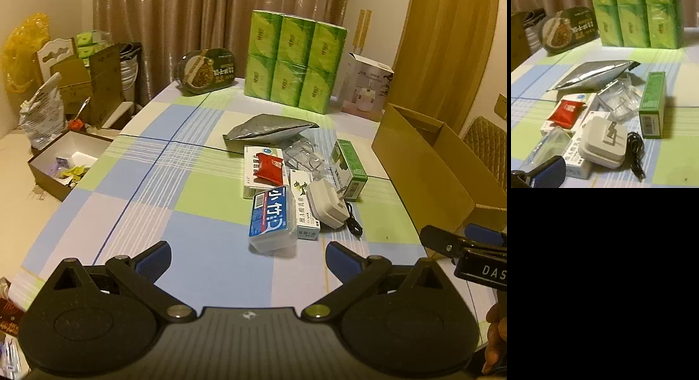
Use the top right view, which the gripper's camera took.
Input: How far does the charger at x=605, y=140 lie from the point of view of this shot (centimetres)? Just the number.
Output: 30.5
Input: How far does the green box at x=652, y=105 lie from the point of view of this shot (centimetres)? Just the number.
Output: 33.1
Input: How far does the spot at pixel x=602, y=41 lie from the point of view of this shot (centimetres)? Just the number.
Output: 72.5
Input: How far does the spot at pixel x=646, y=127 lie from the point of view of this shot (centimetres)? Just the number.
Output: 34.5
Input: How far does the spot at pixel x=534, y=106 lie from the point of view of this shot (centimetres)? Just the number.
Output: 50.8
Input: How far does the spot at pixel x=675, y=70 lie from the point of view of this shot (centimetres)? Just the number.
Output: 52.2
